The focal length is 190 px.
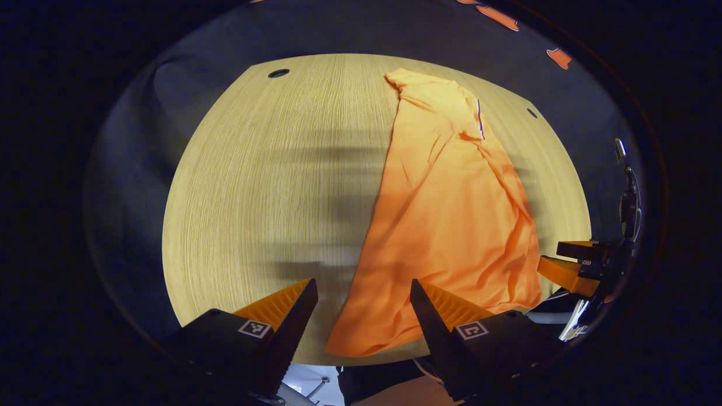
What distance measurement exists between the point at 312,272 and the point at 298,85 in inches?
16.29

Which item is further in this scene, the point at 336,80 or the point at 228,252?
the point at 336,80

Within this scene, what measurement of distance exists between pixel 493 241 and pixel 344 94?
15.01 inches

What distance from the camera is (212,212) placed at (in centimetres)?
21.0

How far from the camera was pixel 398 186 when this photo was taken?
0.230m

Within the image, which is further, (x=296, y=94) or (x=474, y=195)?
(x=296, y=94)

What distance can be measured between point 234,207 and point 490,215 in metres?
0.363

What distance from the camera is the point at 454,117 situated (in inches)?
11.22

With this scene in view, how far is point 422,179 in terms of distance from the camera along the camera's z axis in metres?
0.235

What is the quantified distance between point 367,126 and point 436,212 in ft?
0.600

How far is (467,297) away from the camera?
177mm

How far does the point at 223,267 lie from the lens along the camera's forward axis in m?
0.186

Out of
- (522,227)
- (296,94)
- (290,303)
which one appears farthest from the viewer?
(296,94)

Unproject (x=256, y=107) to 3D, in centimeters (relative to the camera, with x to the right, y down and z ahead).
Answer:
(-21.5, -22.4, 29.0)

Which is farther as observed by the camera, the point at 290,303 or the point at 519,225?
the point at 519,225

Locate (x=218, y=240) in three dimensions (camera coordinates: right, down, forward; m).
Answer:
(-0.199, 0.057, 0.198)

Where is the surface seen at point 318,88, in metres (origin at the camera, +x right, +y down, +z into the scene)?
(-0.088, -0.272, 0.312)

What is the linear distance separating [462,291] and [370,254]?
0.423ft

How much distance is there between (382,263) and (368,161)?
15.2 cm

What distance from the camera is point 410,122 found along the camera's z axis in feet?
0.906

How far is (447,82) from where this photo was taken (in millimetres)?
344

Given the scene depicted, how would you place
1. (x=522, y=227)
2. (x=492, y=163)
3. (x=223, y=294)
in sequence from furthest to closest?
1. (x=492, y=163)
2. (x=522, y=227)
3. (x=223, y=294)

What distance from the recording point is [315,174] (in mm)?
237
